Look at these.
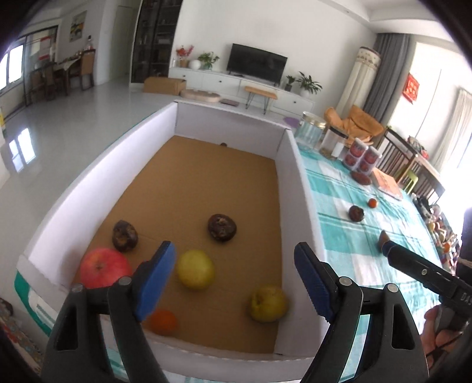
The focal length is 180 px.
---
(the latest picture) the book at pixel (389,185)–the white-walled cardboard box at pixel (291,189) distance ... 0.63 meters.
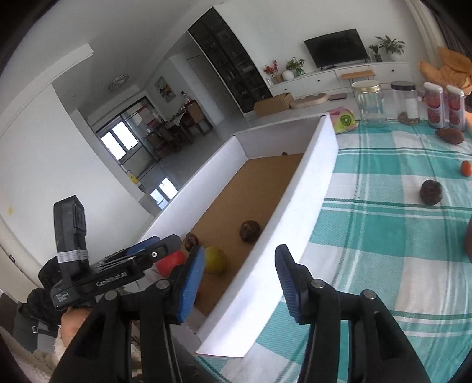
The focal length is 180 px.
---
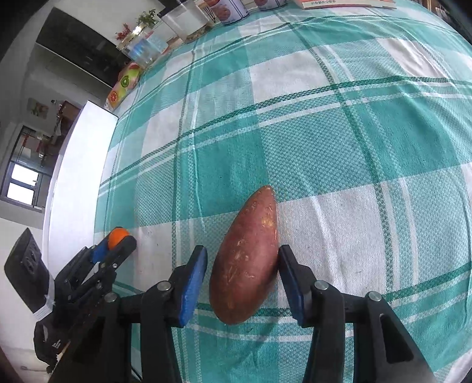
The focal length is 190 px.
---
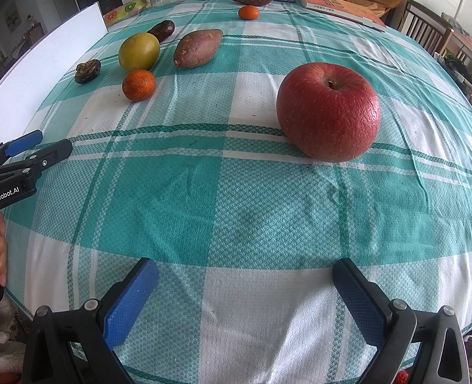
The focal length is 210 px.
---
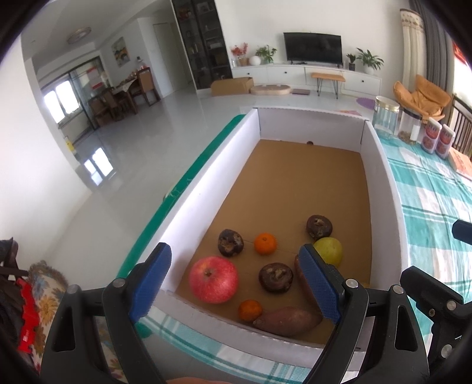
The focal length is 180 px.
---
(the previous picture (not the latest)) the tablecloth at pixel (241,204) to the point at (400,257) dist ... 0.11 meters.
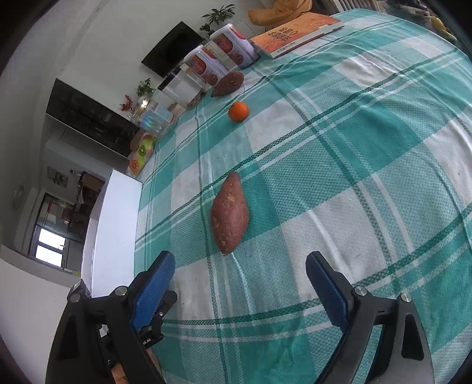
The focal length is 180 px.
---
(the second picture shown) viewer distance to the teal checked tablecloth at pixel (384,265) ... 0.17 meters.
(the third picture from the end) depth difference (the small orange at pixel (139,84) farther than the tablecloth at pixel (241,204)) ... 0.03 meters.
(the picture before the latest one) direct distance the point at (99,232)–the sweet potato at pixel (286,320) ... 1.63 meters.
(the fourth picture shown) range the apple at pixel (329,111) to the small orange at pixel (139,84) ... 0.15 meters.
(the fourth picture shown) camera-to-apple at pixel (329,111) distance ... 0.09 meters.
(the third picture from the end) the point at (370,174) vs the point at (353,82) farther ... The point at (370,174).
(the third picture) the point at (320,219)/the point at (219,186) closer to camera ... The point at (320,219).
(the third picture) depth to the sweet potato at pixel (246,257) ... 0.10 meters.
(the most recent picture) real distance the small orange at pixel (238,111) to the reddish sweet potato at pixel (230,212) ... 0.17 meters.
